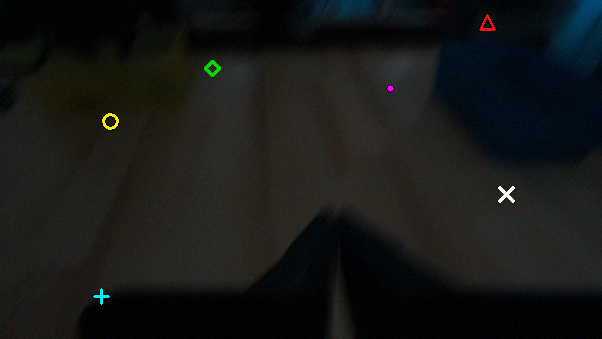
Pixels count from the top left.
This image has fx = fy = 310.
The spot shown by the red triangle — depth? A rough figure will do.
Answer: Around 135 inches
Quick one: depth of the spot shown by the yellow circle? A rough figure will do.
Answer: Around 14 inches
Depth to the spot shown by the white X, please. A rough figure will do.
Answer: Around 11 inches
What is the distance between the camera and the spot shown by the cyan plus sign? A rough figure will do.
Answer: Around 8 inches
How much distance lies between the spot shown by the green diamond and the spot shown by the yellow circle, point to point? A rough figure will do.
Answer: Around 7 inches
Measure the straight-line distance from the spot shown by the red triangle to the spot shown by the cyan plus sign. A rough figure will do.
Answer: Around 170 inches
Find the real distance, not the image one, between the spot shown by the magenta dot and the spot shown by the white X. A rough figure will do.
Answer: Around 9 inches
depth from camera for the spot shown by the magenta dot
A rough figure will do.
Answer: Around 17 inches
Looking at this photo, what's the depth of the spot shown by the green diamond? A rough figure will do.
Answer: Around 19 inches
